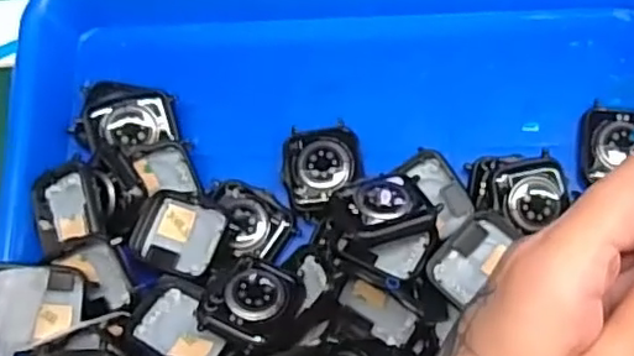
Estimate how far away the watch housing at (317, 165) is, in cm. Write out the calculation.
Edge pixels: (313, 129), (313, 218)
True size ≈ 4.3 cm
Size in the image = 218 − 129 = 89 px
Focal length ≈ 720 px
Distance = focal length × true size / size in the image = 720 × 4.3 / 89 = 34.8 cm
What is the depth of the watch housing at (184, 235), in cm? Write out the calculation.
Edge pixels: (138, 215), (222, 246)
True size ≈ 4.1 cm
Size in the image = √((222 − 138)² + (246 − 215)²) = 90 px
Distance = focal length × true size / size in the image = 720 × 4.1 / 90 = 32.8 cm
